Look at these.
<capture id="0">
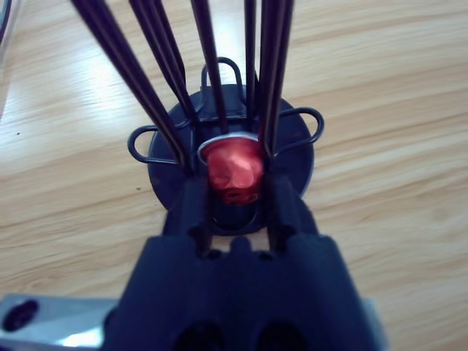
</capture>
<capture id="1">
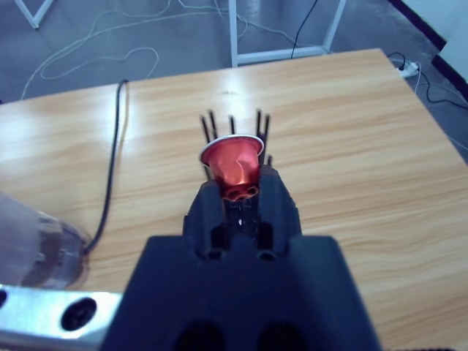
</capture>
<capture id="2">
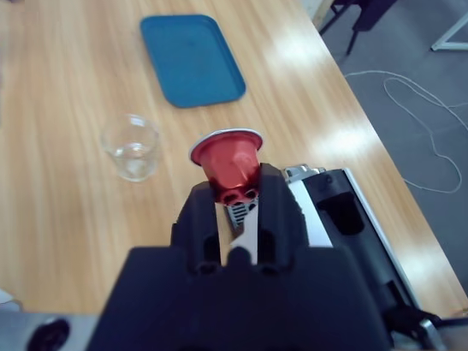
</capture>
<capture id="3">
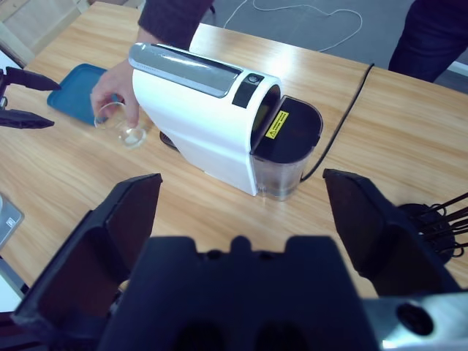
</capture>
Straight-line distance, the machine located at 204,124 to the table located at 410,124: 43 centimeters.
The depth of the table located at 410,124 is 45 centimeters.
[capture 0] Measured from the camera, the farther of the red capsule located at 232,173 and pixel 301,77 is pixel 301,77.
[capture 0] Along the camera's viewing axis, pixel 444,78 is 16 centimeters out.
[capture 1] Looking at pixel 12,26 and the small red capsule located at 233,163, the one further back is pixel 12,26.
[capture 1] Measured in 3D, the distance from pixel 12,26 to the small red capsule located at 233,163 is 356 centimeters.
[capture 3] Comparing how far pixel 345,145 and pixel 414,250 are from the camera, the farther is pixel 345,145.
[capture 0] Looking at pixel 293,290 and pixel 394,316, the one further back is pixel 394,316.
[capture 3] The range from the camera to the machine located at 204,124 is 28 centimeters.
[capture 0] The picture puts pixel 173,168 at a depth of 14 centimeters.
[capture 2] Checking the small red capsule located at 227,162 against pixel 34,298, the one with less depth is the small red capsule located at 227,162.
